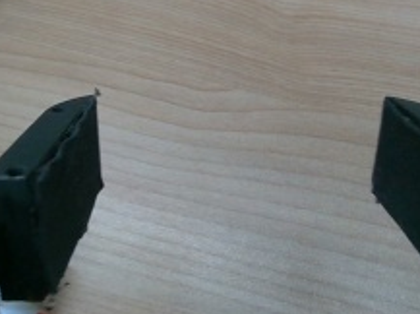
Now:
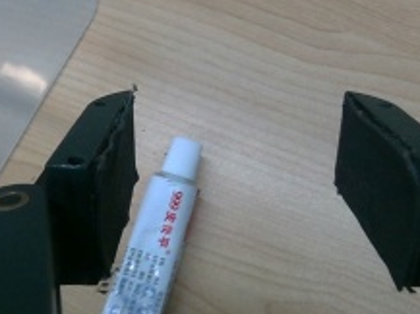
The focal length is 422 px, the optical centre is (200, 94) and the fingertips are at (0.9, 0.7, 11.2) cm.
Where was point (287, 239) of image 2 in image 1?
out of view
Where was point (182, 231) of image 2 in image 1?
out of view
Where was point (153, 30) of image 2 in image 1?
[10, 112]
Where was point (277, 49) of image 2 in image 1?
[156, 118]
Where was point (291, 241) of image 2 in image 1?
out of view
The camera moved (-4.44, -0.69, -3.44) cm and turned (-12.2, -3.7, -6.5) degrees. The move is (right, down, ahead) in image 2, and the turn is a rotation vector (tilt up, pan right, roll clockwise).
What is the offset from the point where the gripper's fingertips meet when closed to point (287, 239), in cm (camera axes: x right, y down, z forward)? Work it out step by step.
Same point in image 1: out of view, so can't triangulate
Estimated depth ≈ 18.0 cm
Right of the camera = (x - centre x) × depth / focal length = (287 - 200) × 18.0 / 422 = 3.7 cm
Down from the camera = (y - centre y) × depth / focal length = (239 - 94) × 18.0 / 422 = 6.2 cm
Offset = (right, down, depth) - fingertips = (3.7, 6.2, 18.0) - (0.9, 0.7, 11.2) = (2.8, 5.5, 6.8) cm
Between the fingers? no
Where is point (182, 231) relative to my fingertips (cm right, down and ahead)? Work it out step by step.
Same point in image 1: out of view, so can't triangulate
Estimated depth ≈ 16.6 cm
Right of the camera = (x - centre x) × depth / focal length = (182 - 200) × 16.6 / 422 = -0.7 cm
Down from the camera = (y - centre y) × depth / focal length = (231 - 94) × 16.6 / 422 = 5.4 cm
Offset = (right, down, depth) - fingertips = (-0.7, 5.4, 16.6) - (0.9, 0.7, 11.2) = (-1.6, 4.7, 5.4) cm
Between the fingers? no
